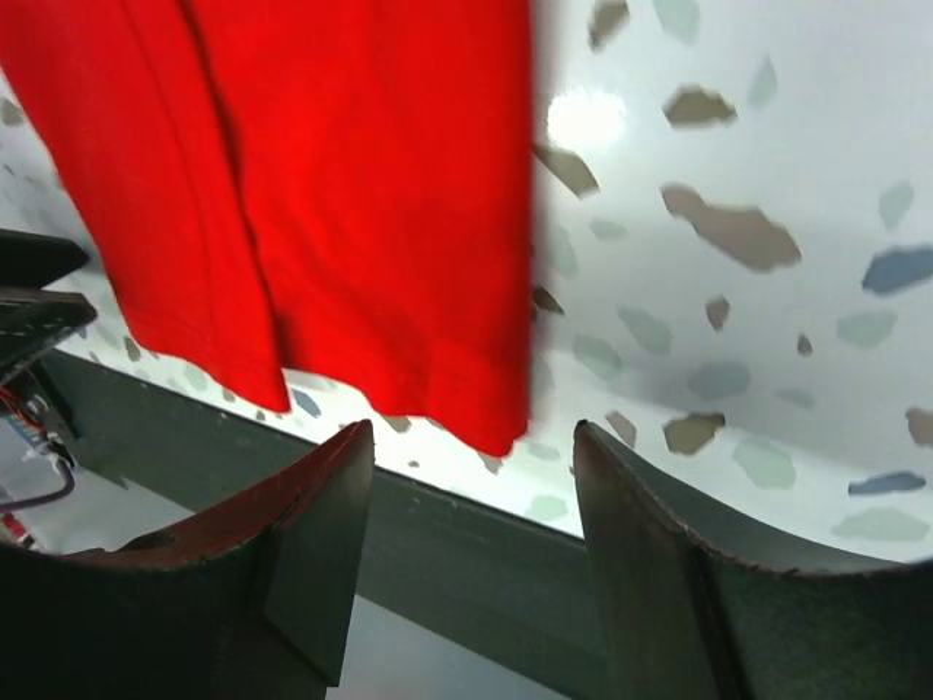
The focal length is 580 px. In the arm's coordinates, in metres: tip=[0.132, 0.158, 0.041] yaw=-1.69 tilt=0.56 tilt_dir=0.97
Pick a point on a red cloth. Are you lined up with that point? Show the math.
Red cloth: pixel (296, 175)
Spot straight below the gripper: (517, 375)
Error right in the image ≈ -0.071 m
Error up in the image ≈ 0.048 m
Image right, in the arm's axes = (cos(yaw), sin(yaw)) = (cos(-1.69), sin(-1.69)) = (-0.119, -0.993)
Image up, in the arm's axes = (-sin(yaw), cos(yaw)) = (0.993, -0.119)
Move = error right * image right + error up * image up = -0.071 * (-0.119, -0.993) + 0.048 * (0.993, -0.119) = (0.056, 0.065) m
Target = tip + move = (0.132, 0.158) + (0.056, 0.065) = (0.188, 0.223) m
Length of the move = sqrt(0.056^2 + 0.065^2) = 0.086 m
Lined up (within 0.02 m)? 0.086 >= 0.02, so no
